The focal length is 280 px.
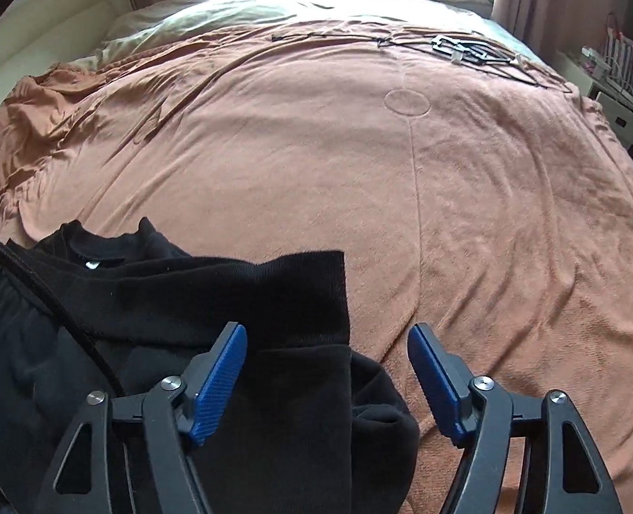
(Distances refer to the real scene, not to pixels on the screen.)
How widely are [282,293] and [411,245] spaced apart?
0.443 ft

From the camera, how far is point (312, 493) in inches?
4.67

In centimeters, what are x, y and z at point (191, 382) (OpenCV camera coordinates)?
(-4.1, 4.1, 8.5)

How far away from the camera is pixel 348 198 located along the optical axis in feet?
0.965

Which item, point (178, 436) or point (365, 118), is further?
point (365, 118)

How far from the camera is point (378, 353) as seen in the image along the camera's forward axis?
205 millimetres

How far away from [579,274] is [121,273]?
0.438 meters

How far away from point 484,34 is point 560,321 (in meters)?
0.976

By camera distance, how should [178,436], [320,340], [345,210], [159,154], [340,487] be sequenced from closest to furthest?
[178,436] → [340,487] → [320,340] → [345,210] → [159,154]

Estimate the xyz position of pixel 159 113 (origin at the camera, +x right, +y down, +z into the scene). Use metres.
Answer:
(-0.299, -0.270, 0.458)

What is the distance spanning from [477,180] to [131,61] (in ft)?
3.301

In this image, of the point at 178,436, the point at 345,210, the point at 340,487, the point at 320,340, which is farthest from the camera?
the point at 345,210

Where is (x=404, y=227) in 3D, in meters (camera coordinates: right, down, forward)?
(0.082, -0.028, 0.267)

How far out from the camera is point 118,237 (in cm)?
27.9

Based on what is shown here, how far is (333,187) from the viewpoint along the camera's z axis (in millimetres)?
306

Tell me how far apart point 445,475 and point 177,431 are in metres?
0.178

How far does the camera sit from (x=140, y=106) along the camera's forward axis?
48.8cm

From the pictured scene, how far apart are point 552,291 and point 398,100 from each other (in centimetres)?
32.8

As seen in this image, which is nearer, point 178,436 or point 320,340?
point 178,436

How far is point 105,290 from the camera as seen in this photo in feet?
0.684

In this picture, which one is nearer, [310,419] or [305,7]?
[310,419]

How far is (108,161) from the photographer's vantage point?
41.9cm

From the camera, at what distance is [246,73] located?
0.460 metres
